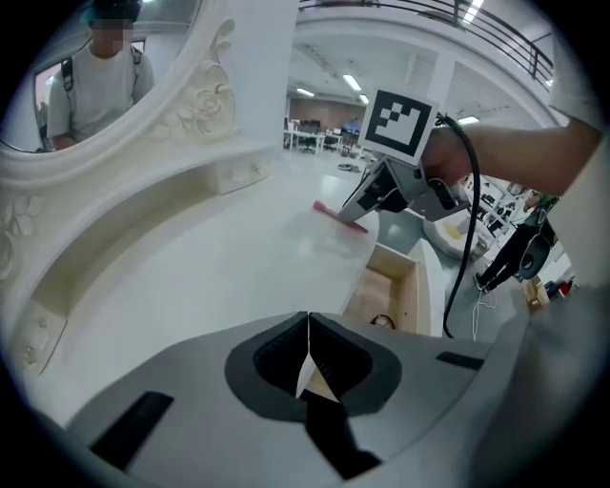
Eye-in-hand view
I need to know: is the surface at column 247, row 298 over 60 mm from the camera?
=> Yes.
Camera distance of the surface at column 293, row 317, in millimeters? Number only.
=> 96
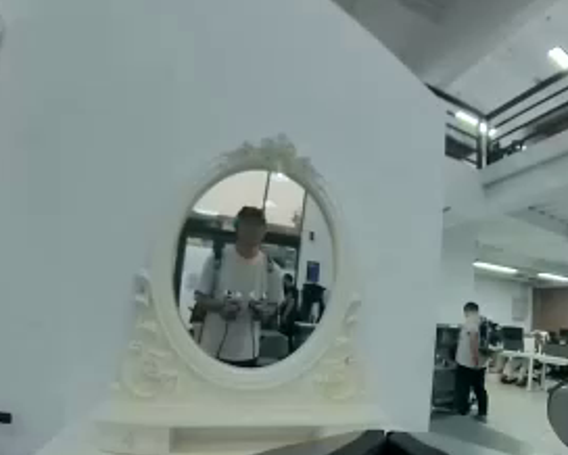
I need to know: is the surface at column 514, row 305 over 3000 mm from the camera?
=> Yes.
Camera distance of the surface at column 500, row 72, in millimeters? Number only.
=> 3464
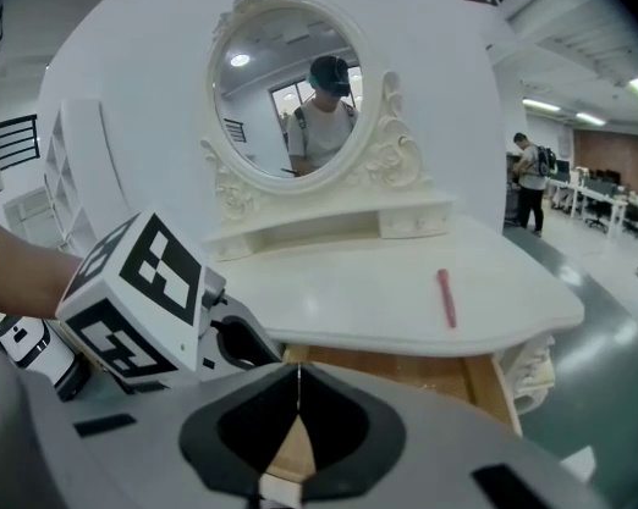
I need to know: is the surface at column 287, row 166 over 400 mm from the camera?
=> Yes.
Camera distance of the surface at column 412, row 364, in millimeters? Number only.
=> 280
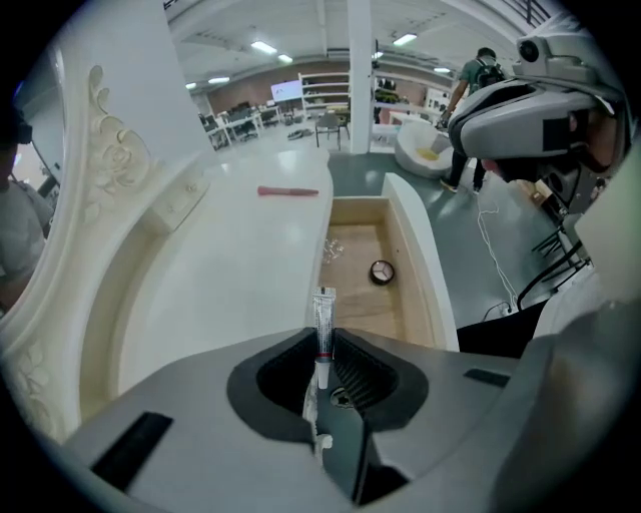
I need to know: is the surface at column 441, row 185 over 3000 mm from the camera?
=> No.
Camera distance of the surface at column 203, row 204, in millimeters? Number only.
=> 270
